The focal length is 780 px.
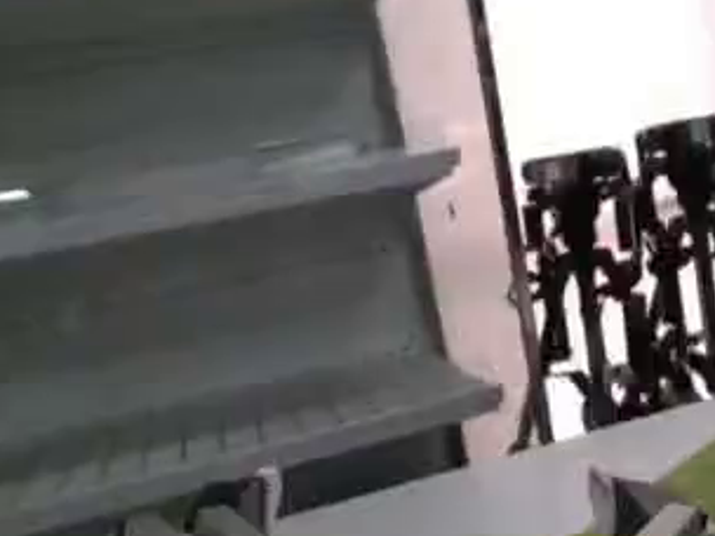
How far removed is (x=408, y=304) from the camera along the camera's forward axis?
1501 mm

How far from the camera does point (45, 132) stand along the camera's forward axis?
4.561ft

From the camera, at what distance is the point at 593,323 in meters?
1.308

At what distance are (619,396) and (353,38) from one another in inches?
32.40

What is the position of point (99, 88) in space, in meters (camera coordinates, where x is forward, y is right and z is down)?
(1.408, -0.456, -0.318)

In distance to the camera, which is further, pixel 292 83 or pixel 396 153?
pixel 292 83

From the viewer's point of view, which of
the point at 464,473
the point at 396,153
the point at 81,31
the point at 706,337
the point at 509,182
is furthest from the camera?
the point at 706,337

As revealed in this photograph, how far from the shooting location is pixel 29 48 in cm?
131.7

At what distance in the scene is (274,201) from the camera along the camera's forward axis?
1.090 meters

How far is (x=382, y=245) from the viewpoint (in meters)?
1.486

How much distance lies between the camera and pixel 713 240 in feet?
4.745

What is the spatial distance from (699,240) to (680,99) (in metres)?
0.581

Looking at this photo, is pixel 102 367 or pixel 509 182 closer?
pixel 509 182

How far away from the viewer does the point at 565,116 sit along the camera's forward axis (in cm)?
178.9

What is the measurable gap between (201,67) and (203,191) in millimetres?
461

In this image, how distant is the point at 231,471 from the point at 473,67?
0.645 meters

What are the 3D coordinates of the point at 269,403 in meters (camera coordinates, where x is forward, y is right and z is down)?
(1.312, -0.148, 0.229)

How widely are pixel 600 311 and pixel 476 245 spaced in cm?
32.7

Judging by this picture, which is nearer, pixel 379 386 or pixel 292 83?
pixel 379 386

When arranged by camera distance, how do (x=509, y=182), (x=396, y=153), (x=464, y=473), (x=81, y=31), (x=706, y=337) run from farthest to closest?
(x=706, y=337), (x=81, y=31), (x=396, y=153), (x=509, y=182), (x=464, y=473)

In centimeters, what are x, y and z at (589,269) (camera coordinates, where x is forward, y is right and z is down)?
(132.8, 40.1, 0.2)

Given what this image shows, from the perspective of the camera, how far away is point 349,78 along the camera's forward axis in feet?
4.937

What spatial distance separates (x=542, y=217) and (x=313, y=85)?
19.52 inches
